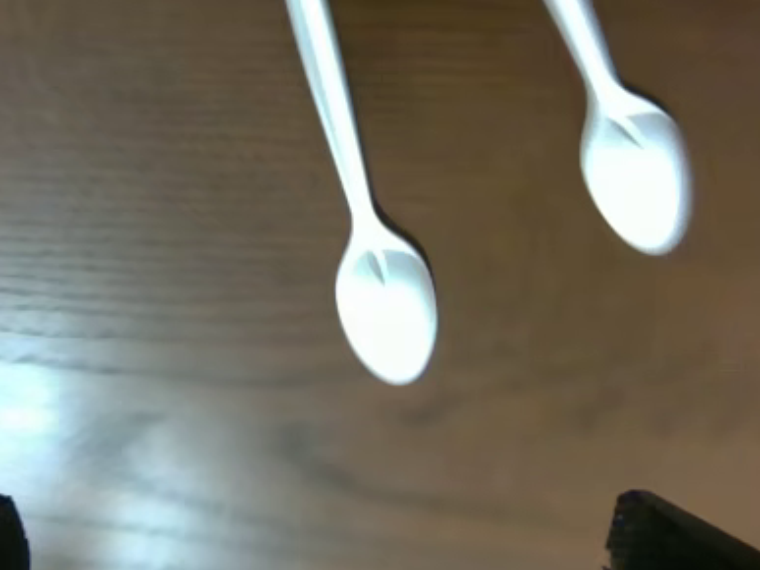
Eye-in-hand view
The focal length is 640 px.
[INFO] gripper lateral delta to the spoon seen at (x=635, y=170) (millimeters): 124 to the right
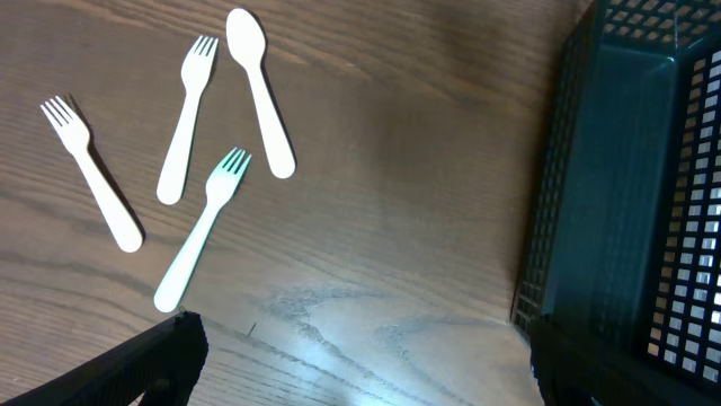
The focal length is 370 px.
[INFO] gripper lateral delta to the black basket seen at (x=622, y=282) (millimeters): 219 to the right
